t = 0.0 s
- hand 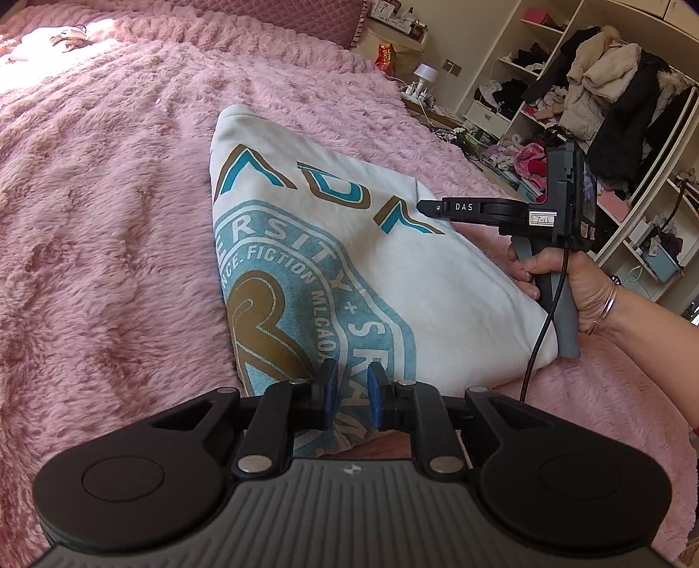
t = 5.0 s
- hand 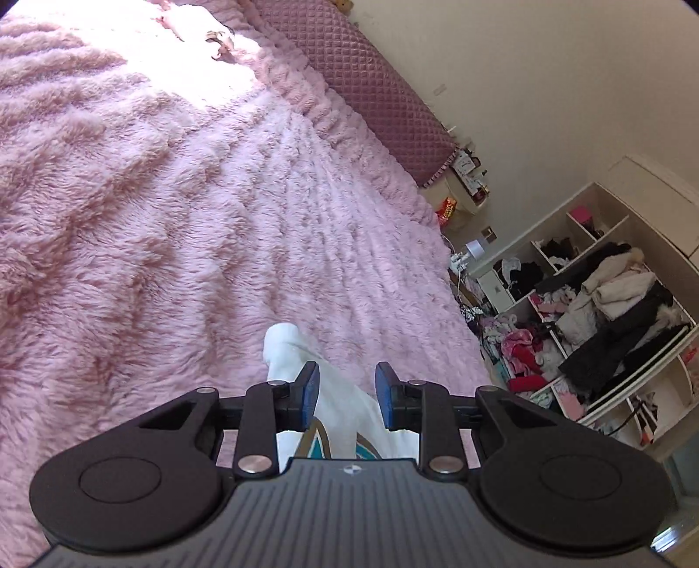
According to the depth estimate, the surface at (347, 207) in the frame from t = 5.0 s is 0.83 metres from the camera.
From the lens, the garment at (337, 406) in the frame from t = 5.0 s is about 0.25 metres away.
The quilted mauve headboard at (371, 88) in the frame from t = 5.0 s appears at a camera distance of 1.56 metres.
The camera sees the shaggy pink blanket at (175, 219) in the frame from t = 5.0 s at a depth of 0.28 metres.
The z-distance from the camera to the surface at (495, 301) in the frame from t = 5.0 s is 2.66 metres.
